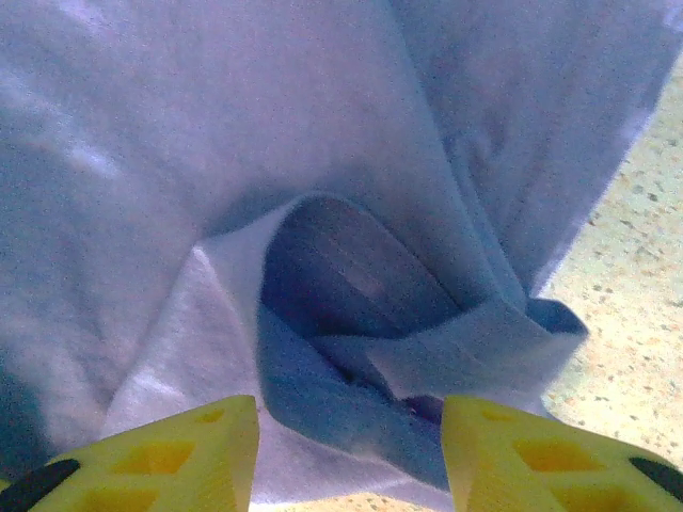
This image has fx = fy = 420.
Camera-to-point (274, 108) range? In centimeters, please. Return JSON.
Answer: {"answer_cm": 12.8}
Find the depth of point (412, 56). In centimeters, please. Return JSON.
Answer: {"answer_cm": 12.6}
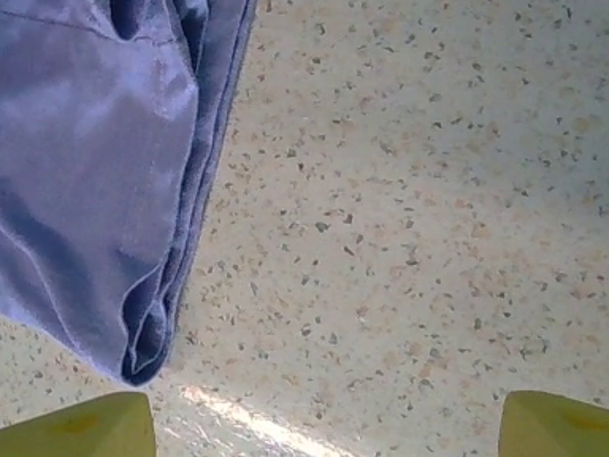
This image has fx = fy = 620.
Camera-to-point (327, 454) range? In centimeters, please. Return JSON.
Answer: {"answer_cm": 20.2}
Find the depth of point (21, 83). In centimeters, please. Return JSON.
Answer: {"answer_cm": 24.8}
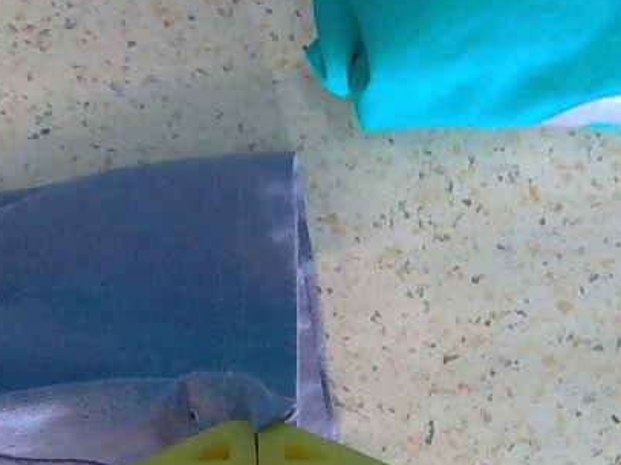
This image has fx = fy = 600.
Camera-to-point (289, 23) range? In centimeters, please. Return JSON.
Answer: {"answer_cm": 18.1}
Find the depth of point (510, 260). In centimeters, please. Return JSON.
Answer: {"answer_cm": 19.1}
